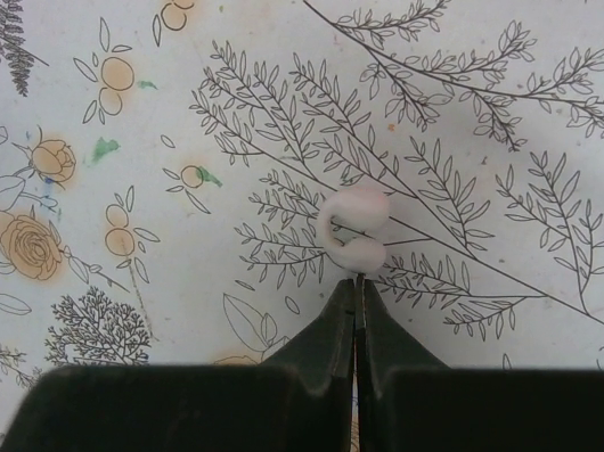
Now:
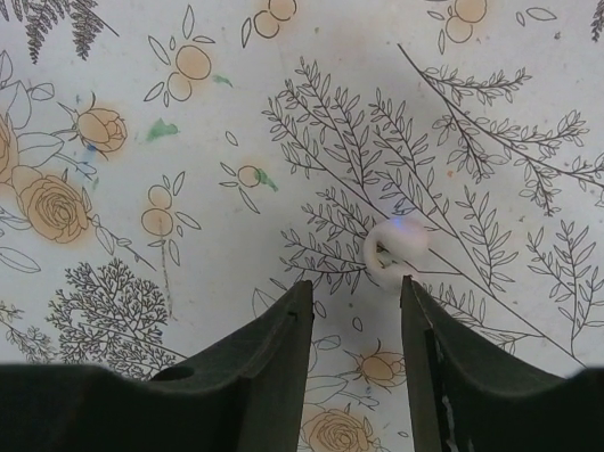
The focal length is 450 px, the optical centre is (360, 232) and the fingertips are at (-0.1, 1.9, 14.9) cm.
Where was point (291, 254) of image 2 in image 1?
[249, 250]
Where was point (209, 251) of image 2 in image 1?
[172, 262]
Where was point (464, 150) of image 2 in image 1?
[400, 98]
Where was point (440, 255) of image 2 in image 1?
[402, 222]
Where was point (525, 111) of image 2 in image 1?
[457, 36]
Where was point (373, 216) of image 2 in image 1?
[321, 193]
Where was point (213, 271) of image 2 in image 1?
[181, 283]
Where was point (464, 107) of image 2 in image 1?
[388, 50]
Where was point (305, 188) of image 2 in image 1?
[248, 177]
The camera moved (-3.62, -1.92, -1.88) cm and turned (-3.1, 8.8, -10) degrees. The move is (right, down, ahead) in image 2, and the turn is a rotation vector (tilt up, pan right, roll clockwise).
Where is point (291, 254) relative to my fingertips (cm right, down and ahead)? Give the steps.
In image 1: (249, 250)
Lens distortion: small
Corrected for the turn = (249, 250) rotated by (3.1, -8.8, 10) degrees = (173, 199)
Shift in x = 173 − 291 = -118 px
Pixels from centre = 173 − 360 = -187 px
Depth = (focal length × move right − pixels from centre × move ahead) ÷ shift = (450 × (-3.62) − (-187) × (-1.88)) ÷ (-118) = (-1629 − 351.56) ÷ (-118) = -1980.56 ÷ (-118) = 16.8 cm
Right of the camera = (x − centre x) × depth ÷ focal length = (291 − 360) × 16.8 ÷ 450 = -2.6 cm
Down from the camera = (y − centre y) × depth ÷ focal length = (254 − 232) × 16.8 ÷ 450 = 0.8 cm
Offset = (right, down, depth) − fingertips = (-2.6, 0.8, 16.8) − (-0.1, 1.9, 14.9) = (-2.5, -1.1, 1.9) cm
Would the fingertips close on that exact spot? no
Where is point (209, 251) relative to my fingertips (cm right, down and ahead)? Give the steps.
In image 1: (172, 262)
Lens distortion: small
Corrected for the turn = (172, 262) rotated by (3.1, -8.8, 10) degrees = (84, 197)
Shift in x = 84 − 209 = -125 px
Pixels from centre = 84 − 360 = -276 px
Depth = (focal length × move right − pixels from centre × move ahead) ÷ shift = (450 × (-3.62) − (-276) × (-1.88)) ÷ (-125) = (-1629 − 518.88) ÷ (-125) = -2147.88 ÷ (-125) = 17.2 cm
Right of the camera = (x − centre x) × depth ÷ focal length = (209 − 360) × 17.2 ÷ 450 = -5.8 cm
Down from the camera = (y − centre y) × depth ÷ focal length = (251 − 232) × 17.2 ÷ 450 = 0.7 cm
Offset = (right, down, depth) − fingertips = (-5.8, 0.7, 17.2) − (-0.1, 1.9, 14.9) = (-5.7, -1.2, 2.3) cm
Would the fingertips close on that exact spot? no
